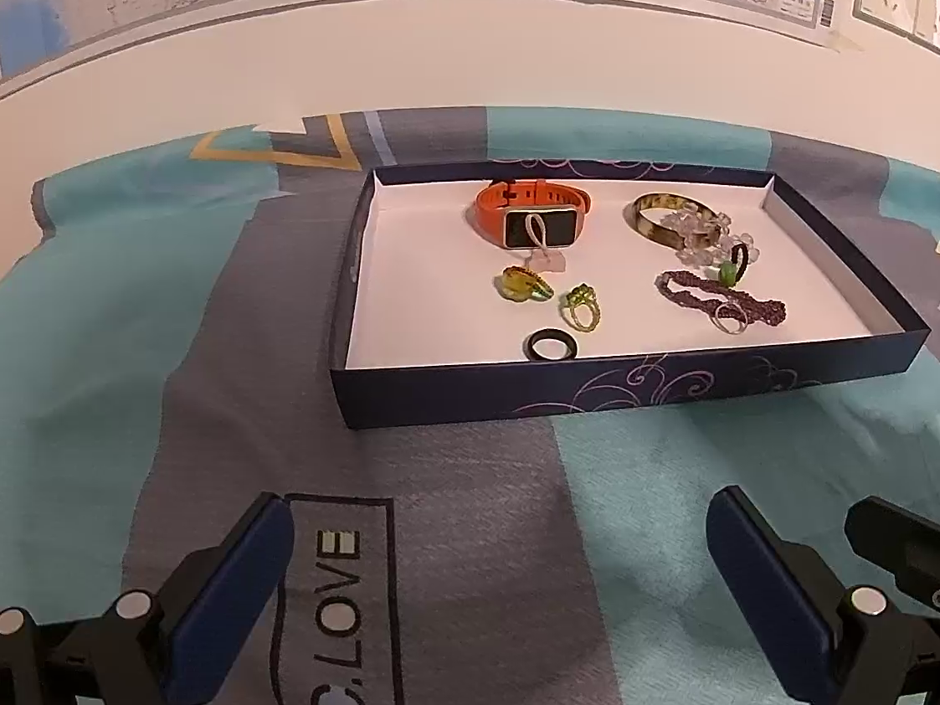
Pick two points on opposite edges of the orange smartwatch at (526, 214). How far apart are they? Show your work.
Real size ≈ 6.2 cm
Endpoints: (475, 214), (585, 214)
Apparent size = 585 − 475 = 110 px
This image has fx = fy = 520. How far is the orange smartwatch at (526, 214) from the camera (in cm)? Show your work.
Depth = focal length × real size ÷ apparent size = 520 × 6.2 ÷ 110 = 29.3 cm
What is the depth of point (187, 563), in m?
0.07
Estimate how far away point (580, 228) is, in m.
0.29
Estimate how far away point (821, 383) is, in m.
0.22
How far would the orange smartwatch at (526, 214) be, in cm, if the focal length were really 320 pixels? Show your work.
Depth = focal length × real size ÷ apparent size = 320 × 6.2 ÷ 110 = 18.0 cm
